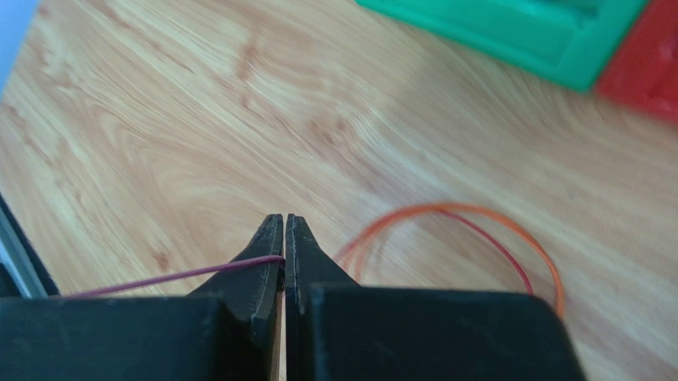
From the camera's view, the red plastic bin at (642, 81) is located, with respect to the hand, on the right.
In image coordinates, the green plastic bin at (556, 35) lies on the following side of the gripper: right.
